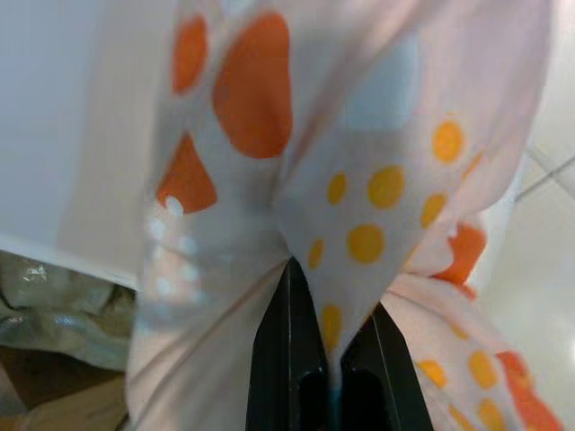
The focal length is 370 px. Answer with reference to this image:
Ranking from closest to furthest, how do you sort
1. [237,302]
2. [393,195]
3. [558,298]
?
[393,195], [237,302], [558,298]

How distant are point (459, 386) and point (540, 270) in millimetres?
609

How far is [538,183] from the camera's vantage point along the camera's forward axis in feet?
1.97

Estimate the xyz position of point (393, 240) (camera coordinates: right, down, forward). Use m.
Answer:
(0.019, 0.006, 0.065)

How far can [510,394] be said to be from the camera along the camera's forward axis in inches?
3.83

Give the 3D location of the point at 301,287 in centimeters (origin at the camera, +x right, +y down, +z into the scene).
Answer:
(0.3, 1.7, 8.1)

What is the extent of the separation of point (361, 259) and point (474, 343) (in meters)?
0.06

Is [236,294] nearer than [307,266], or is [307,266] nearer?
[307,266]

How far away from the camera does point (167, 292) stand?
0.14 m

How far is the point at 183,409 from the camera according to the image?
4.36 inches

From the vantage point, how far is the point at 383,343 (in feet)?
0.26

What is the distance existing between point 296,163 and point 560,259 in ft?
2.16

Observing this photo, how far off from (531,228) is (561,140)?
5.99 inches

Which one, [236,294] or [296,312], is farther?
[236,294]

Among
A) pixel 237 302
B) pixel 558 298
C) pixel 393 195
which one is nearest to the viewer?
pixel 393 195

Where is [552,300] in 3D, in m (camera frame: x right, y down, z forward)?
(0.419, 0.144, 0.569)

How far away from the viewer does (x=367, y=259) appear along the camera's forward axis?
6.6 centimetres

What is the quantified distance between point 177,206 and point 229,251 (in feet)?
0.07

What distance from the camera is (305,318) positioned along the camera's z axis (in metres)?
0.09

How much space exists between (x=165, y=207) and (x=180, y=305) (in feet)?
0.12

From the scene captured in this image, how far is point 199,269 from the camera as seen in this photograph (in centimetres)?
12.4

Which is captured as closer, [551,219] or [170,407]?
[170,407]

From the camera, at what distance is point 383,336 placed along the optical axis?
0.261ft
